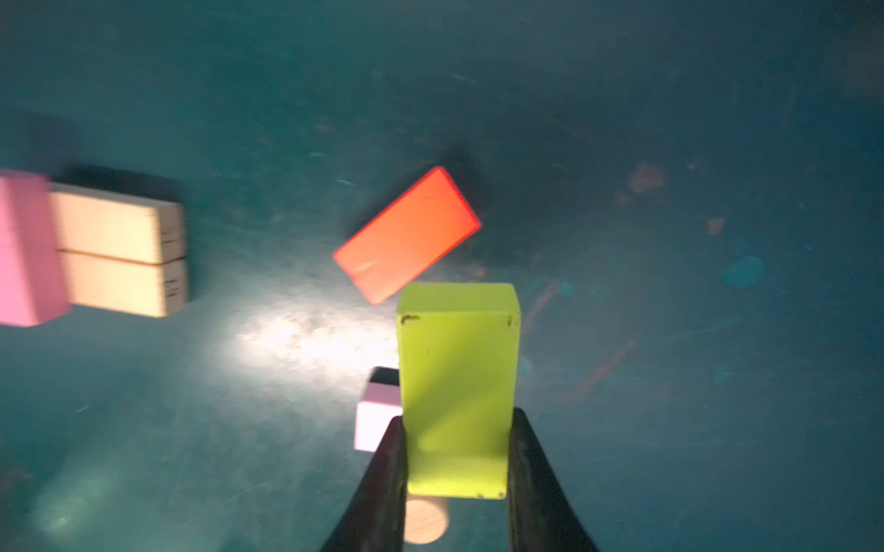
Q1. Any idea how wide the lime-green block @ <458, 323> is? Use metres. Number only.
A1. 0.028

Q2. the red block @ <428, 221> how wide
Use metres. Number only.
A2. 0.029

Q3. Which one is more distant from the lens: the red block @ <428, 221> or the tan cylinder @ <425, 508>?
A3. tan cylinder

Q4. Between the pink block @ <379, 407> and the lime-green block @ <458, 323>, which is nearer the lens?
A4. lime-green block

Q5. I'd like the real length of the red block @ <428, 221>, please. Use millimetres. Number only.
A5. 60

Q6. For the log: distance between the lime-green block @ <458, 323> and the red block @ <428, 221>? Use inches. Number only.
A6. 2.7

